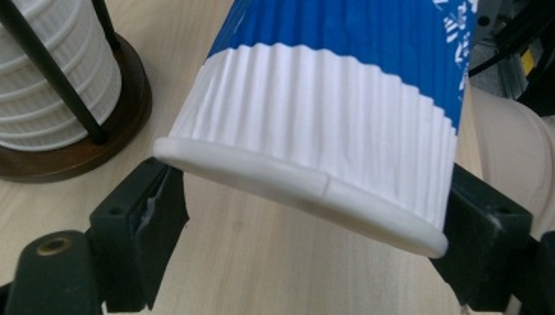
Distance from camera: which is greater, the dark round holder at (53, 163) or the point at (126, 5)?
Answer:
point at (126, 5)
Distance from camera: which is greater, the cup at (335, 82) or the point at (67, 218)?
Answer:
point at (67, 218)
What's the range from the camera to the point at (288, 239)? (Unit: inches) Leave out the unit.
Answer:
7.1
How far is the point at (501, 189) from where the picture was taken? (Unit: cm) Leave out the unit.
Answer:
26.8
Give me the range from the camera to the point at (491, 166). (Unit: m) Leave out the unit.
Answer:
0.270
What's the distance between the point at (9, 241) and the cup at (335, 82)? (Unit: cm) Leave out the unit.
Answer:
18.2
